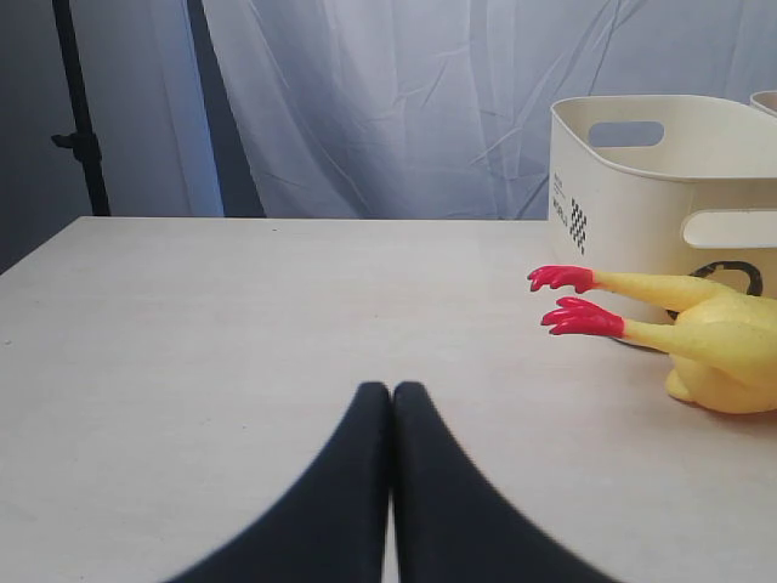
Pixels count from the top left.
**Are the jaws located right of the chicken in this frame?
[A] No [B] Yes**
[A]

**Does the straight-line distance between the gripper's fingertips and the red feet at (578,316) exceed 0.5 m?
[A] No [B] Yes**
[A]

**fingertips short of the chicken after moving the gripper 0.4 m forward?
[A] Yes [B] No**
[B]

